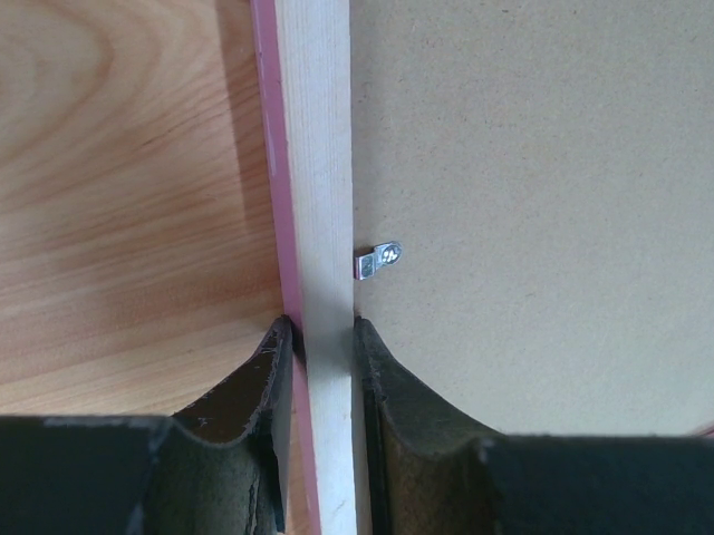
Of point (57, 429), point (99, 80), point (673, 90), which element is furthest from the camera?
point (673, 90)

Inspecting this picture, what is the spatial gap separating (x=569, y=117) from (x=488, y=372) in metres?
0.102

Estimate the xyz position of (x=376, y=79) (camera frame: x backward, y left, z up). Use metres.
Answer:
(-0.121, -0.005, 0.047)

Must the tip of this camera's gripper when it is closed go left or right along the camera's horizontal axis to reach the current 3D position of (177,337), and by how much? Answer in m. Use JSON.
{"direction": "left", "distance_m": 0.042}

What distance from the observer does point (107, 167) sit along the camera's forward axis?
10.7 centimetres

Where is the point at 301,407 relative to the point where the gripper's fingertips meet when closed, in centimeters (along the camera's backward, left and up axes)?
(-1.3, 0.9, -2.9)

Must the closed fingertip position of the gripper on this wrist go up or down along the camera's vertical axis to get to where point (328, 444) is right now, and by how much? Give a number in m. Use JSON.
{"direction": "down", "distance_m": 0.044}

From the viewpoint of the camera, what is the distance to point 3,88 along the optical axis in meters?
0.091

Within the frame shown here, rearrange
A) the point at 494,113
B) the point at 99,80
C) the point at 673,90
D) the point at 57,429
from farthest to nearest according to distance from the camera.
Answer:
the point at 673,90 → the point at 494,113 → the point at 99,80 → the point at 57,429

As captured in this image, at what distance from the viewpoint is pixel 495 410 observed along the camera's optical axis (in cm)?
21.7

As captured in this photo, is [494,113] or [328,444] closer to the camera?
[494,113]

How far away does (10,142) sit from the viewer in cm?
9.6

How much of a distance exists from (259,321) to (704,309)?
0.739 feet

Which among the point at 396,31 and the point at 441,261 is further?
the point at 441,261

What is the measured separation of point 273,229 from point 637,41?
0.122m

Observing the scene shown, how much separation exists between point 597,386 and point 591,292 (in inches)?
2.64

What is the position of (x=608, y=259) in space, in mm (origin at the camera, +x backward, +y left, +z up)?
(-195, -99, 3)

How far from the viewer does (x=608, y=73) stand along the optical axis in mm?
150

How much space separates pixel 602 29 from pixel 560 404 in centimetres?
16.7

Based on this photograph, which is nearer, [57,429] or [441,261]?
[57,429]

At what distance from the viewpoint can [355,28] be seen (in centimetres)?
11.3

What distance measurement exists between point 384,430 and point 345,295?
7.4 centimetres

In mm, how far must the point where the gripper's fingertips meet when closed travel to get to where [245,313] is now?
24

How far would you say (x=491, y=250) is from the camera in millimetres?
166

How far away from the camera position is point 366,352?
112 millimetres

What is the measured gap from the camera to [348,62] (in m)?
0.113

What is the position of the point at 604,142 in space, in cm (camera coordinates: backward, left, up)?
(-16.3, -8.1, 4.1)
